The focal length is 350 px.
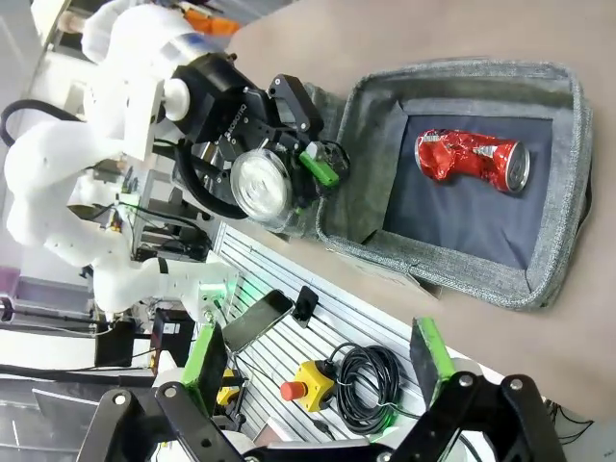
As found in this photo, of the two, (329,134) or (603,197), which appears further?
(329,134)

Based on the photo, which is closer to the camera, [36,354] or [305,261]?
[305,261]

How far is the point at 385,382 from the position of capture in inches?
21.01

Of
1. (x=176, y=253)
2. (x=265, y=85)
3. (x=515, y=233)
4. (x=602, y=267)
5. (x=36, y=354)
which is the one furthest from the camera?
(x=36, y=354)

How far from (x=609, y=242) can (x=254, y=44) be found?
3.153 feet

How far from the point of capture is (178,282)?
0.957 meters

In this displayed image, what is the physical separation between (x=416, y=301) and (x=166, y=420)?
35.7 centimetres

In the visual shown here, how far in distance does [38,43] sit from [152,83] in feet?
19.431

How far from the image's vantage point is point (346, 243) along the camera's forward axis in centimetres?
40.6

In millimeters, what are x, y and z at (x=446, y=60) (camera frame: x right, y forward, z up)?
(187, 409, 245)

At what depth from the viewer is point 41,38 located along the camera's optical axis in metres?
3.559

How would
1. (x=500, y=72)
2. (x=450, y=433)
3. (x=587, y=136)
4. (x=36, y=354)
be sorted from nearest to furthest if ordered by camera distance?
1. (x=450, y=433)
2. (x=587, y=136)
3. (x=500, y=72)
4. (x=36, y=354)

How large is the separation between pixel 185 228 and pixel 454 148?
2450 mm

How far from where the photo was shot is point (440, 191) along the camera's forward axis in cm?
39.2

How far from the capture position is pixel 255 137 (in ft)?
1.039

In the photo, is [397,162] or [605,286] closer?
[605,286]

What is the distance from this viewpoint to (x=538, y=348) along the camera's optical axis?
279 millimetres

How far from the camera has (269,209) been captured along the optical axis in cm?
29.2

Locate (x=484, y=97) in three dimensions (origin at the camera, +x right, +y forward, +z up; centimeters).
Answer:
(20.0, 34.1, 16.1)

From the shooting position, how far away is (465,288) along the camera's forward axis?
0.285 metres

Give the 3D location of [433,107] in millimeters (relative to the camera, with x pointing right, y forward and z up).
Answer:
(157, 400, 166)

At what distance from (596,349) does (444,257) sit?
19.8 cm

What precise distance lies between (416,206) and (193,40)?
32.3 cm
